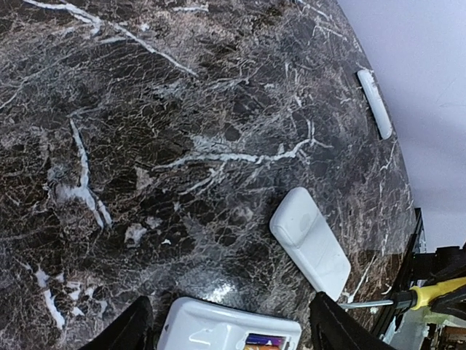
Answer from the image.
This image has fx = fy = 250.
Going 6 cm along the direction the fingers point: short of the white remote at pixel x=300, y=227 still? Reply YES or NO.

YES

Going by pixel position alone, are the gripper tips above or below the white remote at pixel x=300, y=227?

Below

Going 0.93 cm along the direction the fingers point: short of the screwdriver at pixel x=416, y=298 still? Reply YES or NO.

YES

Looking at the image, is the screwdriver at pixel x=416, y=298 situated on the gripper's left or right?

Right

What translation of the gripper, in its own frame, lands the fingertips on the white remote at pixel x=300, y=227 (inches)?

Right: 2.4 in; down: 1.6 in; forward: 4.4 in

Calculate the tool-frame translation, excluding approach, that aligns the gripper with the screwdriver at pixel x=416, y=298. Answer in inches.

Right: 5.5 in; down: 2.0 in

